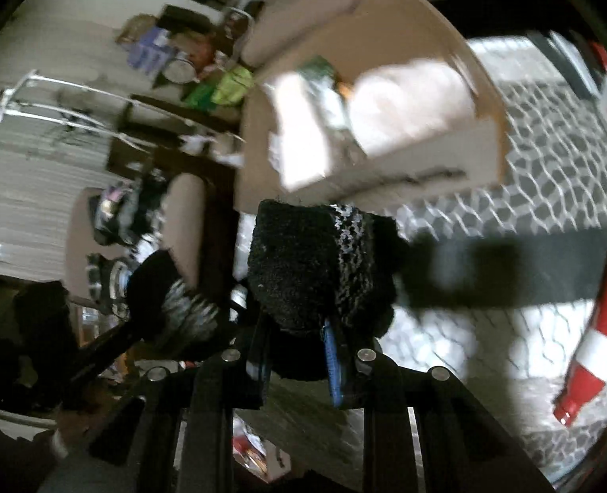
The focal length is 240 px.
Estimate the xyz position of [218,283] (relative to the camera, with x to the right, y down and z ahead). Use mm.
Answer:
(-371, 163, 1031)

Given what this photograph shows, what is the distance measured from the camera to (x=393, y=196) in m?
0.327

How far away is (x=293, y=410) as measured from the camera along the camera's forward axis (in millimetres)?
421

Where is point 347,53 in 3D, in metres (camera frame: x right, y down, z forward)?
(0.079, -0.336, 0.329)

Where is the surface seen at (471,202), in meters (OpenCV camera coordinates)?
(0.235, -0.062, 0.282)

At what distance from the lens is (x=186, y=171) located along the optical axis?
954 millimetres

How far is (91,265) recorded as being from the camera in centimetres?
77.2

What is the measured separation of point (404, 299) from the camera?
1.089 ft

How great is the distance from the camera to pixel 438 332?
289mm

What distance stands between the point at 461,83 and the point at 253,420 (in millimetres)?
749

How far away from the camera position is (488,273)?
0.843ft

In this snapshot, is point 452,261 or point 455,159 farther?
point 452,261

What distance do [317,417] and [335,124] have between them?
531 millimetres

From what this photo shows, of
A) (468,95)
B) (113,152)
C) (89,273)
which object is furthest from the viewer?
(113,152)

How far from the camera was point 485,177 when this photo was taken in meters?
0.250

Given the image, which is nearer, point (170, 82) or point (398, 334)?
point (398, 334)

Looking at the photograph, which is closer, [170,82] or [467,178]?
[467,178]

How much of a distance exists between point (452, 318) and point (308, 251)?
28.2 centimetres

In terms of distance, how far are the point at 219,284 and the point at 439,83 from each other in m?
1.044

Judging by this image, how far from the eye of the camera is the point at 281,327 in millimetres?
102

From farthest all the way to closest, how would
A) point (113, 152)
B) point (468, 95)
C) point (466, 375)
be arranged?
1. point (113, 152)
2. point (466, 375)
3. point (468, 95)

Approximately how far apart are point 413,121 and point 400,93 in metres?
0.043

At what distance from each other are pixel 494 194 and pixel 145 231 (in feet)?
3.947
